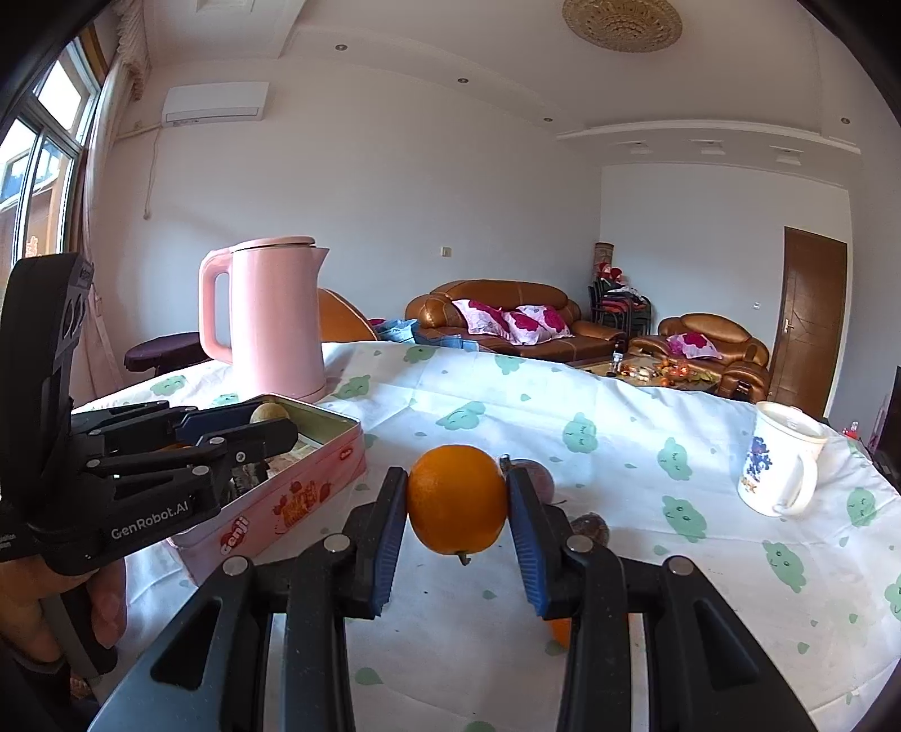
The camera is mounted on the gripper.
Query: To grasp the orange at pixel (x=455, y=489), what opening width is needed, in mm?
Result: Approx. 35 millimeters.
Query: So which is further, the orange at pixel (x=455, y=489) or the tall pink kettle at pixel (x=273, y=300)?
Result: The tall pink kettle.
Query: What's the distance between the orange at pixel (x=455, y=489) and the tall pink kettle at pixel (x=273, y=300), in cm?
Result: Approx. 38.9 centimeters.
